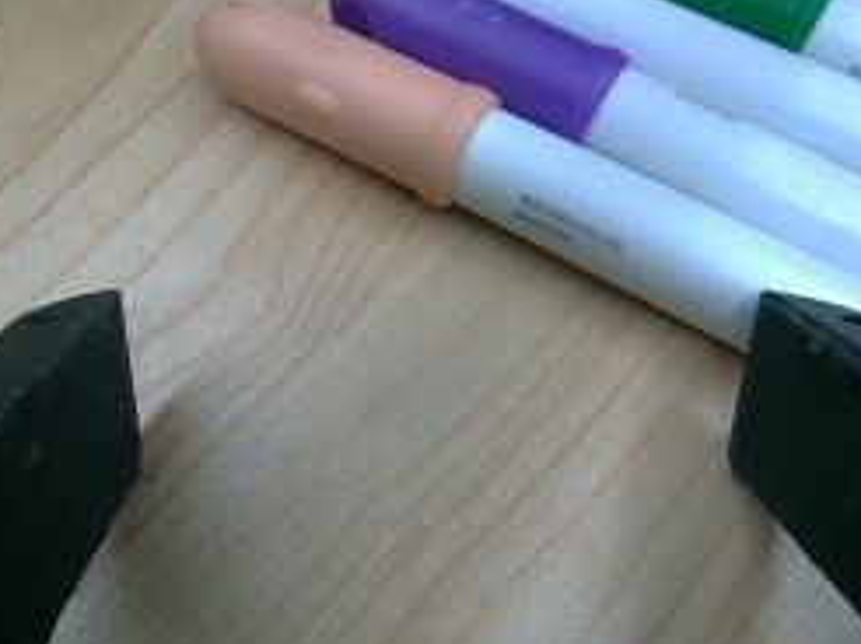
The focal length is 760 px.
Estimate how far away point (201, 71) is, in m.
0.128
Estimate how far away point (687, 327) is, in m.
0.109
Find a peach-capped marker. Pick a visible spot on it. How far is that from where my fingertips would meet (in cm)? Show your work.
Where the fingertips would meet: pixel (449, 370), depth ~ 11.2 cm
Peach-capped marker: pixel (411, 120), depth ~ 10.5 cm
Forward = object depth - fingertip depth = 10.5 - 11.2 = -0.7 cm
Right of the fingertips ~ -0.6 cm
Down from the fingertips ~ -3.5 cm
Distance = sqrt(forward**2 + right**2 + down**2) = sqrt((-0.7)**2 + (-0.6)**2 + (-3.5)**2) = 3.6 cm
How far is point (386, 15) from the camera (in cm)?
11.4
